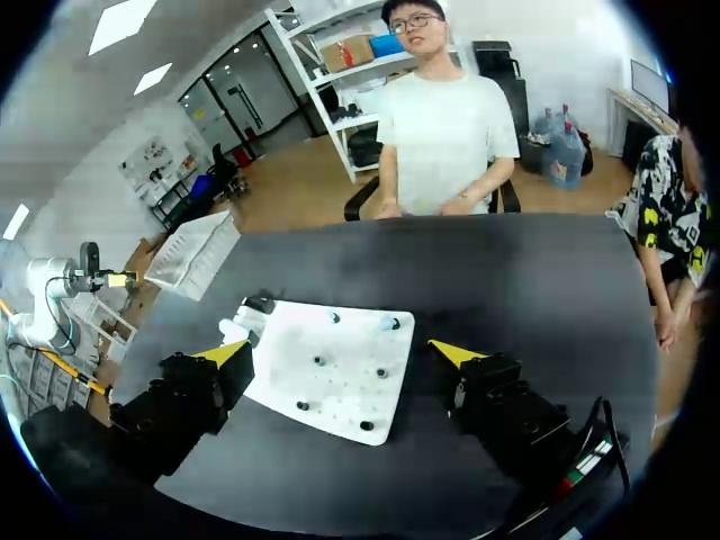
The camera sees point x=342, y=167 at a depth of 2.4 metres.
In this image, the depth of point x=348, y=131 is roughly 2.0 metres.
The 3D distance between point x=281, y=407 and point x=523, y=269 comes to 0.4 metres.
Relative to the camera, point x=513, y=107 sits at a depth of 1.2 metres.
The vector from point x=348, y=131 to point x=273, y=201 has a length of 1.1 metres.
